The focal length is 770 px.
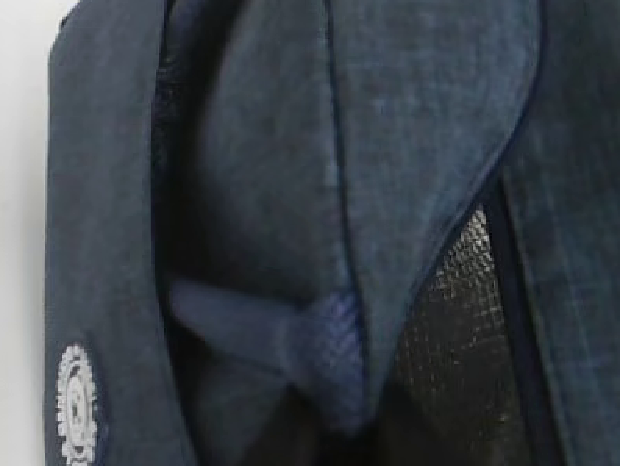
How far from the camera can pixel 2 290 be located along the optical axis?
33.1cm

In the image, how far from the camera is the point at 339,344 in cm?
10.3

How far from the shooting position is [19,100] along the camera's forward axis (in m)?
0.355

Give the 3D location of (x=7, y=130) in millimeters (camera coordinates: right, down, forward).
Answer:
(-136, -46, 351)

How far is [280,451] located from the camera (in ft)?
0.304

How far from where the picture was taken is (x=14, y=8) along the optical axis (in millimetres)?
367

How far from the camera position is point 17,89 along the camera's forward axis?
357 mm

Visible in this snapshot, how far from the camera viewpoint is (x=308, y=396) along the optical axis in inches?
4.14

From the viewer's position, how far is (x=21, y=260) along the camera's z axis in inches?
13.21

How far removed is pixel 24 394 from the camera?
321 millimetres
